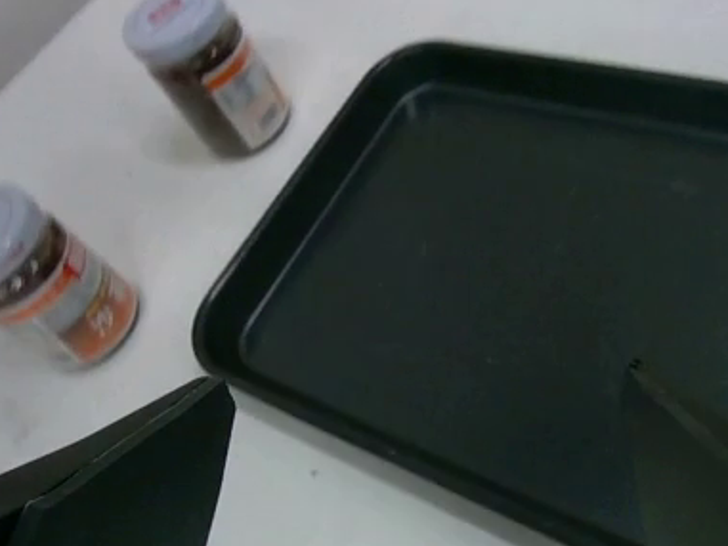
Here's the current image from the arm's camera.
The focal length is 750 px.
The gap from the gripper tips to the tray at (503, 228) is around 0.254 m.
